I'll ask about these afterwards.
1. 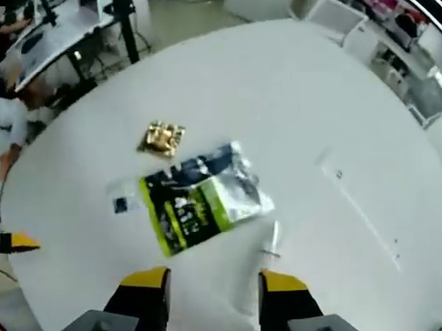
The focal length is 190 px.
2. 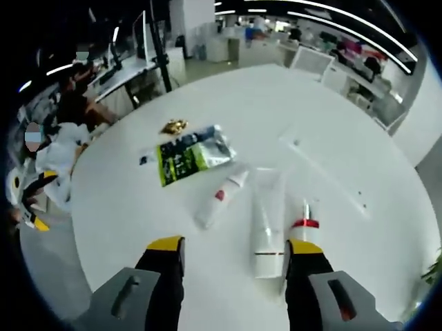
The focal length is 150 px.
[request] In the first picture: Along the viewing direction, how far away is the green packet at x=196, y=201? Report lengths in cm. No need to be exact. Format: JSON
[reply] {"answer_cm": 26}
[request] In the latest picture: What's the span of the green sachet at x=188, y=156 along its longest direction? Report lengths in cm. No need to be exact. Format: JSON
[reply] {"answer_cm": 15}
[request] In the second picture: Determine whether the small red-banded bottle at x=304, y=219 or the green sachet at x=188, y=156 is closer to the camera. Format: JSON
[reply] {"answer": "small red-banded bottle"}
